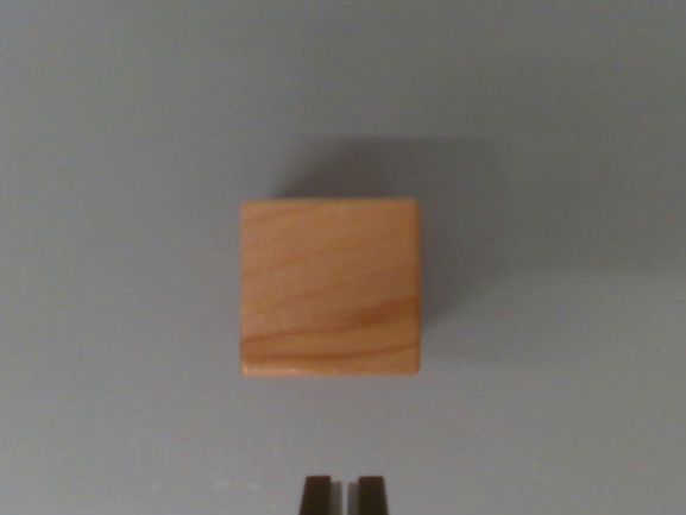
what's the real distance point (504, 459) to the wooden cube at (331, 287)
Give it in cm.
8.7 centimetres
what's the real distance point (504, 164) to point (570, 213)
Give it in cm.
2.4 centimetres
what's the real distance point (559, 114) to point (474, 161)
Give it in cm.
2.8 centimetres
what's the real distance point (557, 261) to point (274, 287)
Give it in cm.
9.2 centimetres
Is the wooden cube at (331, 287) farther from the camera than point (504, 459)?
no
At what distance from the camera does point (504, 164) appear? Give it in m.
0.218 metres
